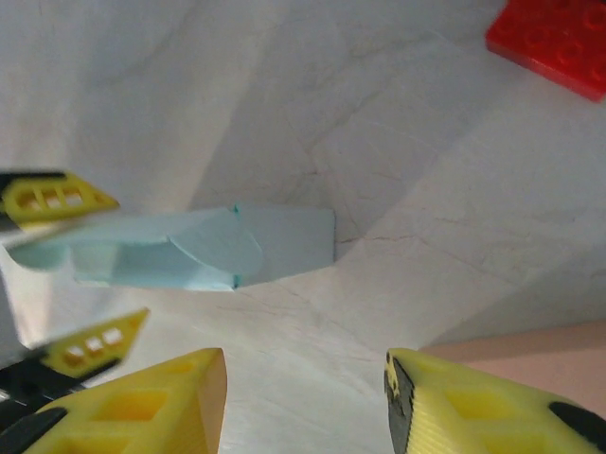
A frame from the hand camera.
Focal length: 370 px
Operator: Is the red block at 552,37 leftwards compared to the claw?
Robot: No.
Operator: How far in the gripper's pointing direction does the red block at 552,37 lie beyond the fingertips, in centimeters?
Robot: Roughly 12.9 centimeters ahead of the tips.
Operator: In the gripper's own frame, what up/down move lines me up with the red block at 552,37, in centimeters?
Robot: Move the gripper 7.7 centimeters up.
